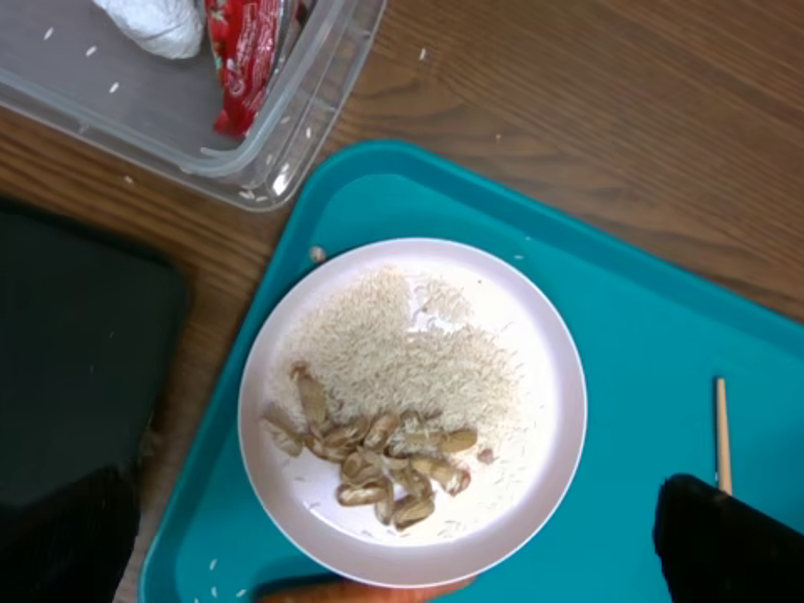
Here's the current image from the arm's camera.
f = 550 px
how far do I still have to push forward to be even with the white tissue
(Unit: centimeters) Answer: 21.2 cm.
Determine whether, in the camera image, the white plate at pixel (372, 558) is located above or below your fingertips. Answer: Below.
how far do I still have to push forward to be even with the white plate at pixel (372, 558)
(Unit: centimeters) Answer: 13.3 cm.
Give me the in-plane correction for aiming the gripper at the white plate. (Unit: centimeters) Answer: Left: 1.4 cm, down: 18.2 cm.
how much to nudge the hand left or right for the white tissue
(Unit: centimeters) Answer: Left: 11.1 cm.
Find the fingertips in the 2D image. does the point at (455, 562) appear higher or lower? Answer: Lower.
